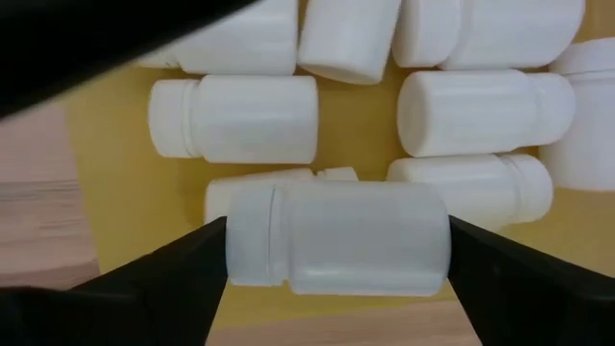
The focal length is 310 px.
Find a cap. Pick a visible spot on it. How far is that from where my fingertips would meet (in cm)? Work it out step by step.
Where the fingertips would meet: at (338, 230), depth ≈ 11.0 cm
Cap: at (430, 17), depth ≈ 13.0 cm
Ahead = object depth − fingertip depth = 13.0 − 11.0 = 2.0 cm
Right of the fingertips ≈ 4.0 cm
Down from the fingertips ≈ -8.6 cm
Straight-line distance = √(ahead² + right² + down²) = √(2.0² + 4.0² + (-8.6)²) = 9.7 cm
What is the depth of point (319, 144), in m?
0.171
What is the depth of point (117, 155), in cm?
16.7
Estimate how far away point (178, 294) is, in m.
0.070
